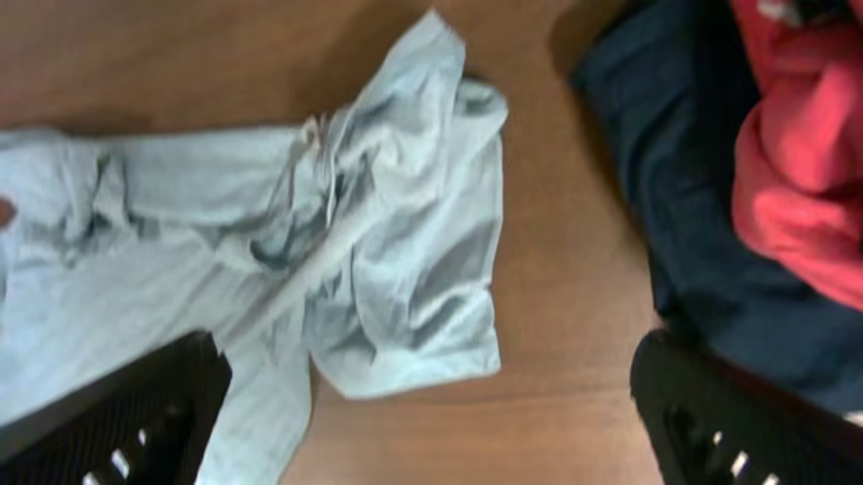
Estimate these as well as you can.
What left/right and up/down correction puts the cloth at (798, 182) dead ahead of the jaws in m? Format: JSON Count left and up as positive.
=> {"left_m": -0.147, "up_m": 0.021}
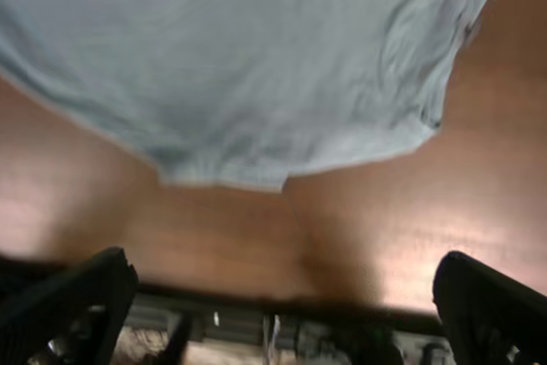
What left/right and up/down correction puts the cloth at (253, 91) dead ahead of the jaws in m? Format: JSON Count left and up as positive.
=> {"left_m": 0.035, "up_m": 0.010}
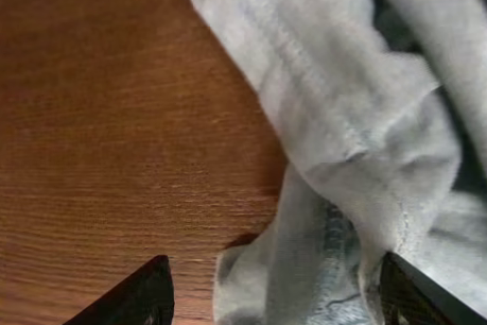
What left/right and up/down correction puts the cloth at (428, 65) dead ahead of the jaws in m? Format: JSON Count left and up as positive.
=> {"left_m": -0.041, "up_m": 0.052}
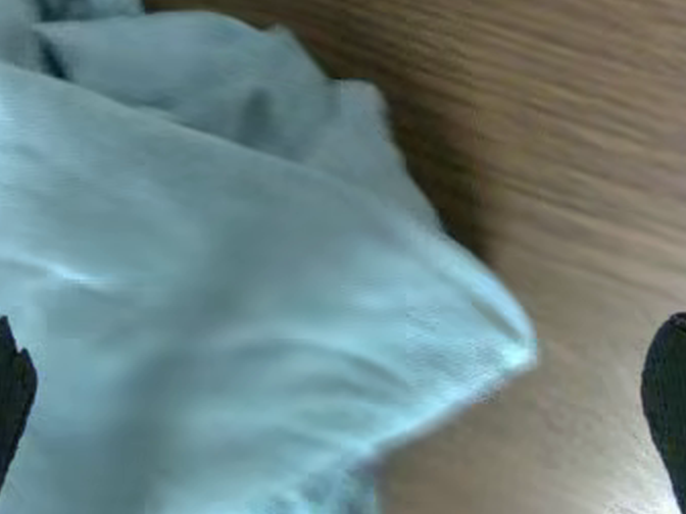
What left/right and up/down correction puts the cloth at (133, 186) dead ahead of the jaws in m? Format: JSON Positive means left and up.
=> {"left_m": 0.047, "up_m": 0.005}
